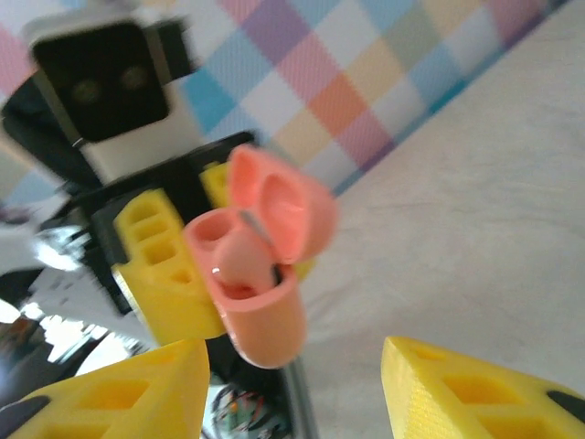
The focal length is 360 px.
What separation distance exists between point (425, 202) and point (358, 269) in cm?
14.0

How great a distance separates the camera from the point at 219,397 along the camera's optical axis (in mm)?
546

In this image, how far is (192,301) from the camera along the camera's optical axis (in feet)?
0.34

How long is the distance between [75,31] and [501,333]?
39.9 centimetres

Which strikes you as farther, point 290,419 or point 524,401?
point 290,419

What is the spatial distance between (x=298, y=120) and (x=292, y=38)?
5.44 inches

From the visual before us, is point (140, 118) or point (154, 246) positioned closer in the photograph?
point (154, 246)

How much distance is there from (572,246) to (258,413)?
0.41 m

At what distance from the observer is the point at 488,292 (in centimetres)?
38.1

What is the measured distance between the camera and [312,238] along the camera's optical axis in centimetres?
8.3

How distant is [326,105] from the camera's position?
2.203 ft

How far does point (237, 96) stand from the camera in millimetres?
635

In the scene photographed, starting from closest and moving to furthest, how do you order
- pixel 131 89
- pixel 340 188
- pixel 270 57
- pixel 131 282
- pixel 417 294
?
pixel 131 282 < pixel 131 89 < pixel 417 294 < pixel 270 57 < pixel 340 188

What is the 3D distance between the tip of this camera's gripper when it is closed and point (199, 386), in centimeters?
2.4

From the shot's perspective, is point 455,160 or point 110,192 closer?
point 110,192

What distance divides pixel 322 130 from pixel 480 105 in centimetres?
27.2

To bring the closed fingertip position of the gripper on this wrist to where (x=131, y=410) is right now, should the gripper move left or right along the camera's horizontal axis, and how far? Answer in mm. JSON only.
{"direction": "left", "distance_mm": 28}

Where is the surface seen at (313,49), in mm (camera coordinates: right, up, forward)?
(43, 297, 620)

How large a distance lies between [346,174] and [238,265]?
2.244ft

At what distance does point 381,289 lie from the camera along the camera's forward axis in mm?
484

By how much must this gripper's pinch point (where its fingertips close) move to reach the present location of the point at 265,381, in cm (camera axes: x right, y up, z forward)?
(-3.3, -18.8, 40.3)

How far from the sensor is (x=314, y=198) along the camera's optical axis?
0.08m

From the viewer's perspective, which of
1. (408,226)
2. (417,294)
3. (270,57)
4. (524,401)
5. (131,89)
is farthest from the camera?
(270,57)

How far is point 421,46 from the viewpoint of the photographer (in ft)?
2.13

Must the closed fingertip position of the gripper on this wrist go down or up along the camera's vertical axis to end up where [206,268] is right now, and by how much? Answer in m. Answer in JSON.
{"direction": "up", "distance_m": 0.022}

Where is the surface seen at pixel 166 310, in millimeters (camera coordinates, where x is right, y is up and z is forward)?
(-37, -28, 110)

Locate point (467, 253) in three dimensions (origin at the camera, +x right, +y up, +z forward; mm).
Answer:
(215, -39, 428)
